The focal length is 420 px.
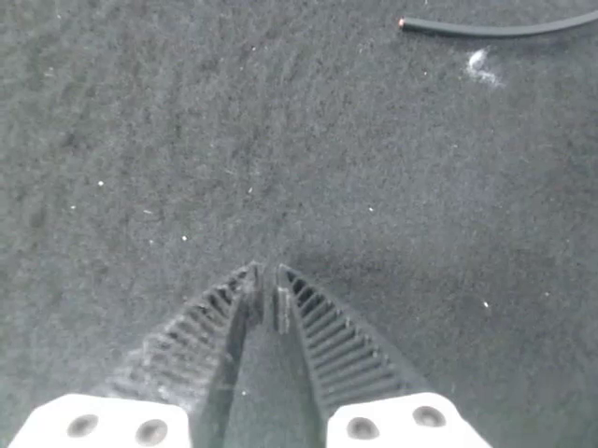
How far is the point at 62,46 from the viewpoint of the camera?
0.468 ft

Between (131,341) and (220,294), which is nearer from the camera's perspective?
(220,294)

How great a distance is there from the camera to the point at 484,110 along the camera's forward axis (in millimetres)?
139

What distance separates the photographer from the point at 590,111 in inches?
5.43

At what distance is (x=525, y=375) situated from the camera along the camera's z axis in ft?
0.44

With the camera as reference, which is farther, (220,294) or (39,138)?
(39,138)

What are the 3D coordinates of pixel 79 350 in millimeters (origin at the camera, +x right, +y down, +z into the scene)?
(-69, 43, 137)

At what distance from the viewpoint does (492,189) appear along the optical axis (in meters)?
0.14

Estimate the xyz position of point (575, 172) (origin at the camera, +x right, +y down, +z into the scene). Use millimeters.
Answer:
(91, -15, 137)

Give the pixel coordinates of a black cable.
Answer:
[494,31]

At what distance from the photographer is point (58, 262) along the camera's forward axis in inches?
5.46

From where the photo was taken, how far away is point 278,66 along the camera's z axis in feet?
0.46

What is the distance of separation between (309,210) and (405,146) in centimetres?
3.8

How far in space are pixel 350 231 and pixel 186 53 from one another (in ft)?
0.26

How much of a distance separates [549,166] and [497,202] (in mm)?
20

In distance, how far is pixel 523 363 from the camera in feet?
0.44

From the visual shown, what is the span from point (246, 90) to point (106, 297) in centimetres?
8.2
